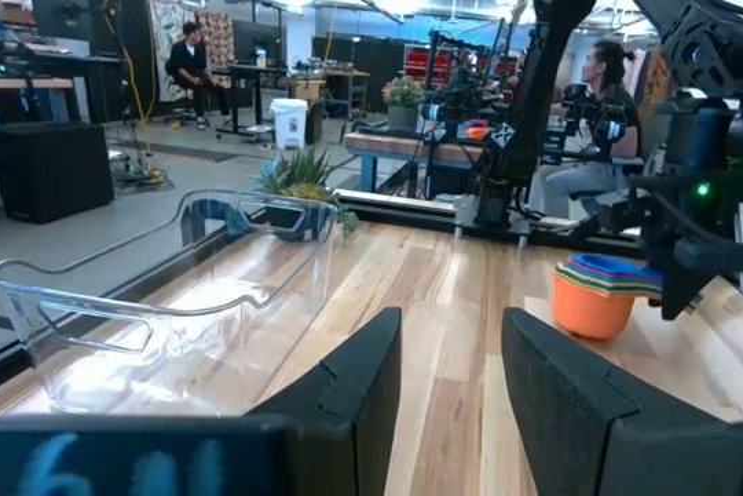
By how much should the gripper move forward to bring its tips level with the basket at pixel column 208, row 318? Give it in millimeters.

Something like 143 mm.

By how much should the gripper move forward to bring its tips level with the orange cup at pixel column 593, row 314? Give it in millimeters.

Something like 316 mm.

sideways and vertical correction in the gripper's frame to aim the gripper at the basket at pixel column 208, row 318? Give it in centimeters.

To center the basket at pixel column 208, row 318 on the tool axis, the gripper moves 13.8 cm to the left and 7.5 cm down.

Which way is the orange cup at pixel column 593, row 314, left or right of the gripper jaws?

From what I can see, right.

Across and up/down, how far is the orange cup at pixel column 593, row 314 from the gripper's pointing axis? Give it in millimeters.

You'd move 172 mm to the right and 164 mm down.

